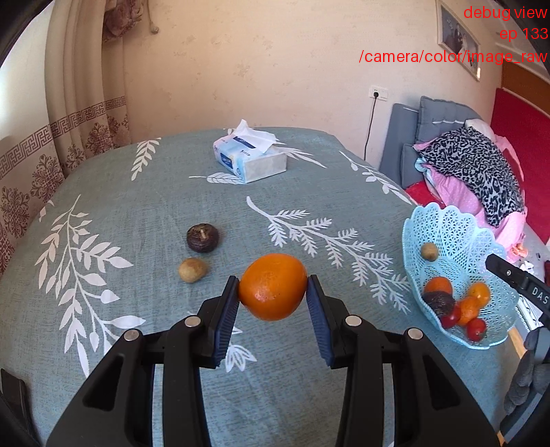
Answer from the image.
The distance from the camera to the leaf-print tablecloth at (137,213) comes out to two hundred seventy-nine millimetres.
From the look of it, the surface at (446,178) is nine hundred seventy-five millimetres from the camera.
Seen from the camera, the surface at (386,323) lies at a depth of one hundred eighty millimetres.
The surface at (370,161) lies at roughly one thousand four hundred fifty-five millimetres from the camera.
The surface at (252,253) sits two hundred forty-four millimetres from the camera.
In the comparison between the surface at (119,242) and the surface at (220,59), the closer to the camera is the surface at (119,242).
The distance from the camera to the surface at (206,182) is three hundred fifty millimetres.
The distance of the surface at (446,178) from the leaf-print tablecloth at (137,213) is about one thousand five hundred one millimetres.
